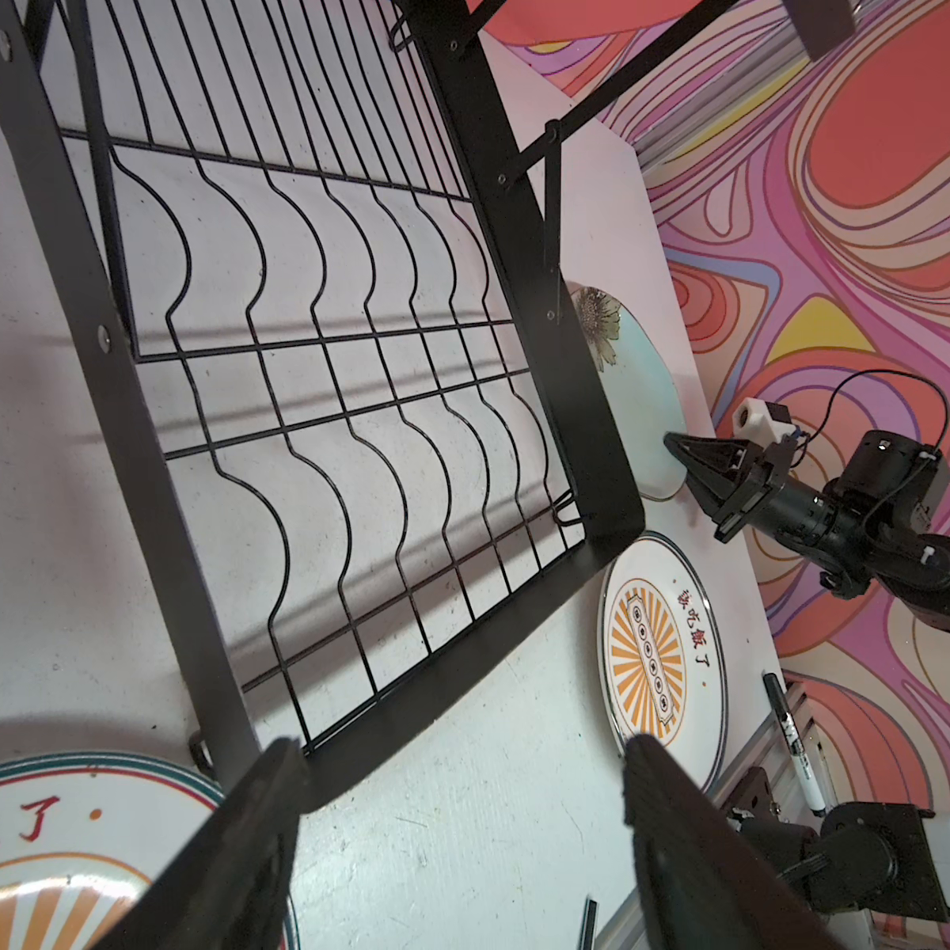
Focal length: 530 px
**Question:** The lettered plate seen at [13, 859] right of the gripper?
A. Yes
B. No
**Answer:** B

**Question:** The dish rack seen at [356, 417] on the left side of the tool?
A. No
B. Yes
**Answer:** B

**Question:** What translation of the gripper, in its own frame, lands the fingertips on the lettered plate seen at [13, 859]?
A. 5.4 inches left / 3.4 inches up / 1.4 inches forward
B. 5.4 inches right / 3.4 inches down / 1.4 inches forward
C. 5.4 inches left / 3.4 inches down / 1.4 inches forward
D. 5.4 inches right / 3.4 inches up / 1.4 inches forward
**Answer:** C

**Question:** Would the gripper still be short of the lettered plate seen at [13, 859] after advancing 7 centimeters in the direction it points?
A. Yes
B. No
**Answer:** B

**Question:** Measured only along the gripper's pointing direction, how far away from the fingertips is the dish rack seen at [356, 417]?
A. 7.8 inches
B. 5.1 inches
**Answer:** A

